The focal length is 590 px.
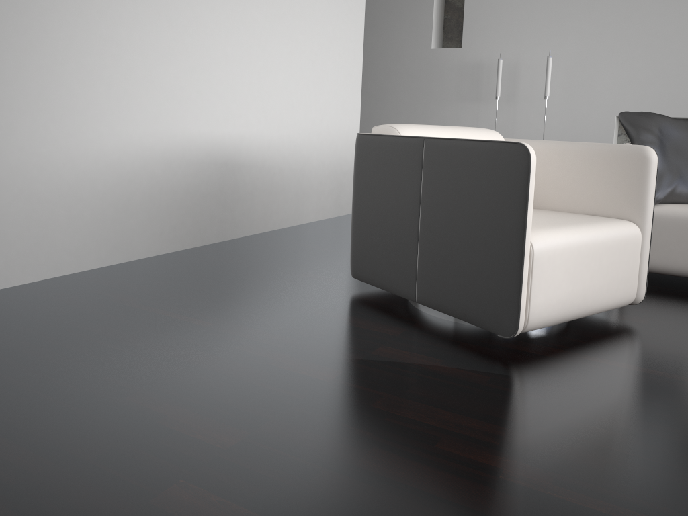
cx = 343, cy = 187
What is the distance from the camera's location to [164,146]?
2.97 metres

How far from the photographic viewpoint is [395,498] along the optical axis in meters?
1.10

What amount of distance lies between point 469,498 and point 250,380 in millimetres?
677

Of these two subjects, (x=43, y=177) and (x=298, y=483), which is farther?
(x=43, y=177)

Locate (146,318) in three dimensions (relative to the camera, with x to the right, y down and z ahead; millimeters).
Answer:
(-680, 452, 2040)

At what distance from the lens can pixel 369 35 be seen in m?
6.16

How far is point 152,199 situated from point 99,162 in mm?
358

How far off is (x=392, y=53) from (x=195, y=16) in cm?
327

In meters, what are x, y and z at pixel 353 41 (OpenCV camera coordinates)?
(0.07, -1.10, 4.49)

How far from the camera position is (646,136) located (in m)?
2.85

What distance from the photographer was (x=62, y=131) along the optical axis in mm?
2477

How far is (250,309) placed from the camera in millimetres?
2181

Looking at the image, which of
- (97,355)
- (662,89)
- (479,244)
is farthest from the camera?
(662,89)

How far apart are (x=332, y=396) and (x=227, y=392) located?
267 mm

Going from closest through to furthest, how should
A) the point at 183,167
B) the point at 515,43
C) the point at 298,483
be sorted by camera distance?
the point at 298,483
the point at 183,167
the point at 515,43

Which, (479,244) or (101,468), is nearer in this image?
(101,468)

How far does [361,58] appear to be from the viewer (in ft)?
15.2

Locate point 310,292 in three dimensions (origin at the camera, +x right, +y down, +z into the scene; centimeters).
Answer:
(-14, 43, 243)

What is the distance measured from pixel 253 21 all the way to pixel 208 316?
1989 millimetres

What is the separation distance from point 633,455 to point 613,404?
0.25m

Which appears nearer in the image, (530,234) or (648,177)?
(530,234)

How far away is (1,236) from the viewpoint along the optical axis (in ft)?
7.51

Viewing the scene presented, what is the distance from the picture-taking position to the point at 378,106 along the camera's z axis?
6.16 meters
